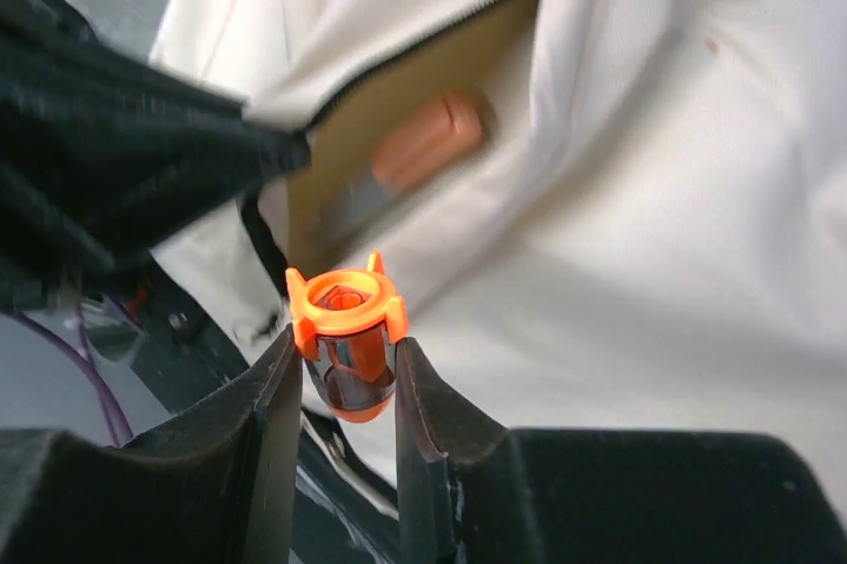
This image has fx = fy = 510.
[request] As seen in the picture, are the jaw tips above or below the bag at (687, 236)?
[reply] below
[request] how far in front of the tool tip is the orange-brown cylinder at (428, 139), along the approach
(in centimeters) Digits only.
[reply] 8.4
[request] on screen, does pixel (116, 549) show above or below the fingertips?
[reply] below
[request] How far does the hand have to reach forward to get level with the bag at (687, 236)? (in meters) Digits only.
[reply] 0.032
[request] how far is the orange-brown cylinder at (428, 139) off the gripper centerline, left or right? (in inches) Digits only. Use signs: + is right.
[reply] 1.1
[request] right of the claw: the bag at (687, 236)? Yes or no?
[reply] yes
